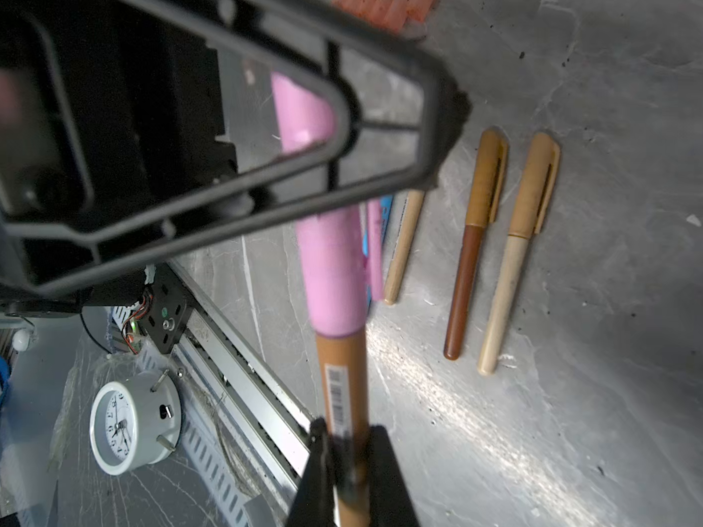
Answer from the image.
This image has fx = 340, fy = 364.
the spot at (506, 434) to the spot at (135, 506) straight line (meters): 0.418
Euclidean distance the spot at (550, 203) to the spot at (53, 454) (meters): 0.715
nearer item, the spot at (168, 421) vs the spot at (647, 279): spot at (647, 279)
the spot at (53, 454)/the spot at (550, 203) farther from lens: spot at (53, 454)
